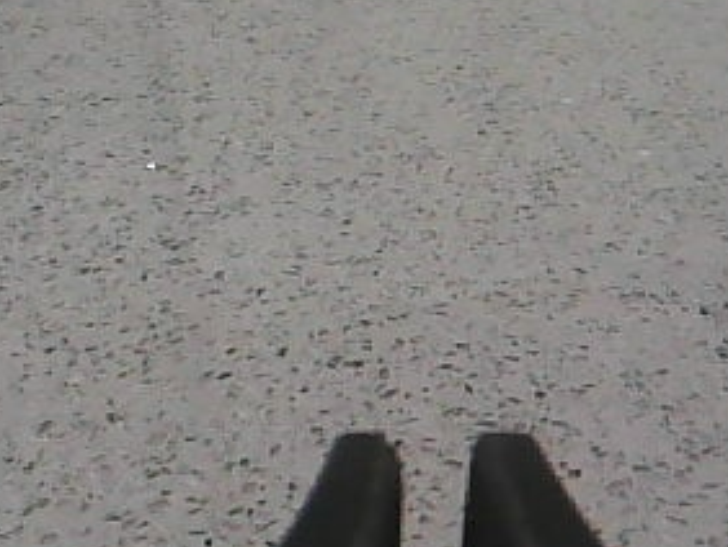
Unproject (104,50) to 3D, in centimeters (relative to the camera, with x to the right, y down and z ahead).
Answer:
(-7.9, -6.8, 38.8)

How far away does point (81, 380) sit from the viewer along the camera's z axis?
0.826 feet

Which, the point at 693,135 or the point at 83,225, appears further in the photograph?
the point at 693,135

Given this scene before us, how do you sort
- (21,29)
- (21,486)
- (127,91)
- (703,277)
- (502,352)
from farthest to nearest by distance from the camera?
1. (21,29)
2. (127,91)
3. (703,277)
4. (502,352)
5. (21,486)

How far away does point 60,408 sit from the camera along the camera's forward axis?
245mm

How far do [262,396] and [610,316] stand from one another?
0.247 ft

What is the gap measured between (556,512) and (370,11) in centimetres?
33.2

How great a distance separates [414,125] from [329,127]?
23mm

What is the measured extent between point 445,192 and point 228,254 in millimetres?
57

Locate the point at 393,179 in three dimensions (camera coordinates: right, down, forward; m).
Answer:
(0.007, -0.024, 0.318)

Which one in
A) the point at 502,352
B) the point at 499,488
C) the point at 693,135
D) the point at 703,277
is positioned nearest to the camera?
the point at 499,488

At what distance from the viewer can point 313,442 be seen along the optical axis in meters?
0.236

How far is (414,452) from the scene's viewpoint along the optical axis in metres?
0.232

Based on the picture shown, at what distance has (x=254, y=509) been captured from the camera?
22.2cm

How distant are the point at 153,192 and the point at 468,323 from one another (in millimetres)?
93

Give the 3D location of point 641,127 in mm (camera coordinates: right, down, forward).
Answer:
(76, -40, 341)

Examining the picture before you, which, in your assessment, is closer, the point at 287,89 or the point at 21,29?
the point at 287,89

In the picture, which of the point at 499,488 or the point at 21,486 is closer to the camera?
the point at 499,488

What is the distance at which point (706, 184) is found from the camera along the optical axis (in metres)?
0.313

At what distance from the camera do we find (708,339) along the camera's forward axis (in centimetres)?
25.9

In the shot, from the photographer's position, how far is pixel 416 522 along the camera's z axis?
0.218 metres

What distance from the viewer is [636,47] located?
387mm

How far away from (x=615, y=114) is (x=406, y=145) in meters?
0.061
